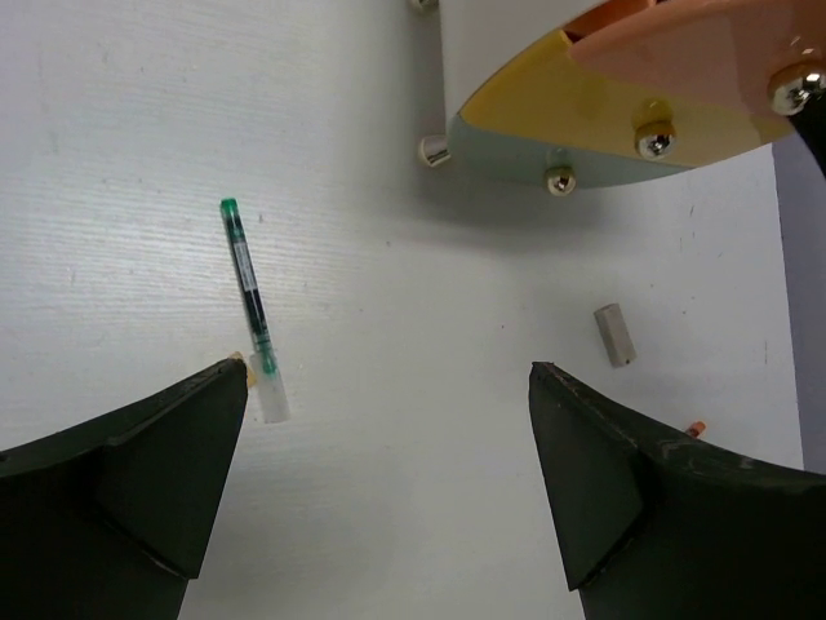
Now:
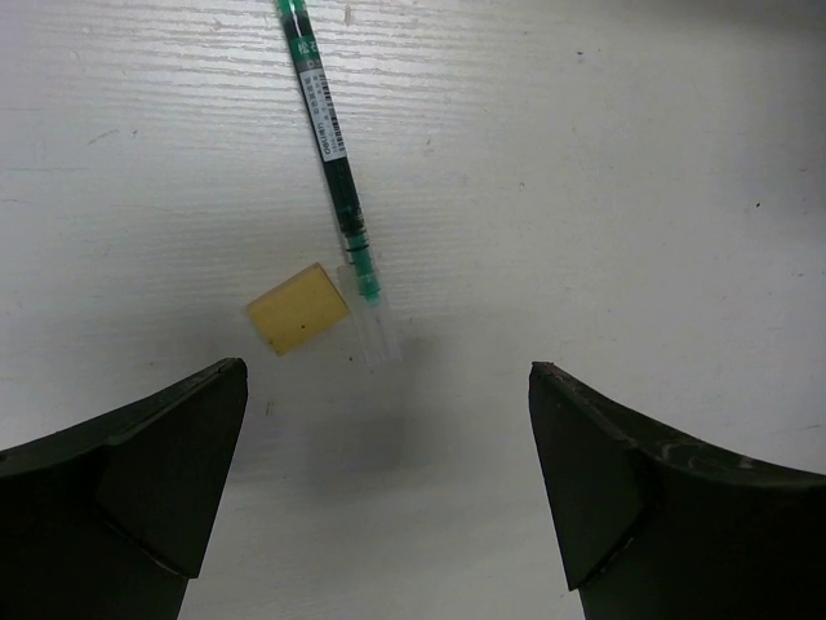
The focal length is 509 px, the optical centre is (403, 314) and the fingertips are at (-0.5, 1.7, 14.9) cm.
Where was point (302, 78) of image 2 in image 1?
[234, 246]
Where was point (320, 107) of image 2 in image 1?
[244, 262]
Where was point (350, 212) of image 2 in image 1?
[259, 320]
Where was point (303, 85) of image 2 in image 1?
[235, 250]
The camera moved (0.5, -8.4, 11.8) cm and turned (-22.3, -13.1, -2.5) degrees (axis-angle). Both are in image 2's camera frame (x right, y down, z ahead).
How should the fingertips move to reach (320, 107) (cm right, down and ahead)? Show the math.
In image 1: (244, 262)
Lens distortion: small
With the camera's turn undone = (244, 262) rotated by (22.3, 13.1, 2.5) degrees = (362, 44)
Disparity in y = 44 − 107 = -63 px
Pixels from centre = 44 − 314 = -270 px
Depth = (focal length × move down − pixels from centre × move ahead) ÷ disparity = (509 × (-8.4) − (-270) × 11.8) ÷ (-63) = (-4275.6 − (-3186)) ÷ (-63) = -1089.6 ÷ (-63) = 17.3 cm
Right of the camera = (x − centre x) × depth ÷ focal length = (320 − 403) × 17.3 ÷ 509 = -2.8 cm
Down from the camera = (y − centre y) × depth ÷ focal length = (107 − 314) × 17.3 ÷ 509 = -7.0 cm
Offset = (right, down, depth) − fingertips = (-2.8, -7.0, 17.3) − (-0.5, 1.7, 14.9) = (-2.3, -8.7, 2.4) cm
Is that point where the fingertips would close? no
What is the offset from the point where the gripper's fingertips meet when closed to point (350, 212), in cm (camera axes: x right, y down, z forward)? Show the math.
In image 1: (259, 320)
Lens distortion: small
With the camera's turn undone = (259, 320) rotated by (22.3, 13.1, 2.5) degrees = (379, 111)
Disparity in y = 111 − 212 = -101 px
Pixels from centre = 111 − 314 = -203 px
Depth = (focal length × move down − pixels from centre × move ahead) ÷ disparity = (509 × (-8.4) − (-203) × 11.8) ÷ (-101) = (-4275.6 − (-2395.4)) ÷ (-101) = -1880.2 ÷ (-101) = 18.6 cm
Right of the camera = (x − centre x) × depth ÷ focal length = (350 − 403) × 18.6 ÷ 509 = -1.9 cm
Down from the camera = (y − centre y) × depth ÷ focal length = (212 − 314) × 18.6 ÷ 509 = -3.7 cm
Offset = (right, down, depth) − fingertips = (-1.9, -3.7, 18.6) − (-0.5, 1.7, 14.9) = (-1.4, -5.4, 3.7) cm
Is that point where the fingertips would close? no
